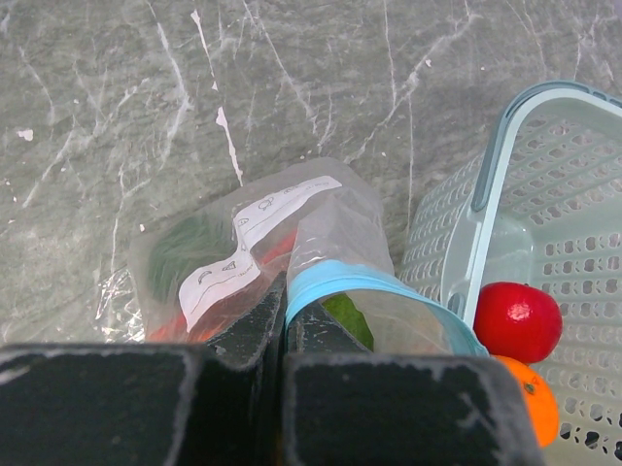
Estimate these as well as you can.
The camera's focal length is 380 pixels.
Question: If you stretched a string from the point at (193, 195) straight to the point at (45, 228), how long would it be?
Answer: Approx. 132 millimetres.

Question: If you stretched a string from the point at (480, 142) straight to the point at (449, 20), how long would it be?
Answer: Approx. 167 millimetres.

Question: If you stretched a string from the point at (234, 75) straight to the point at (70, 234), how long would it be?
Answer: Approx. 227 millimetres.

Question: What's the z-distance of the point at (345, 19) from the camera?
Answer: Approx. 449 millimetres.

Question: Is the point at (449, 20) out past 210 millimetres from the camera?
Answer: Yes.

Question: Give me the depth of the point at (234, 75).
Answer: Approx. 404 millimetres.

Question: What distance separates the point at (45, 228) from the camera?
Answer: Approx. 336 millimetres.

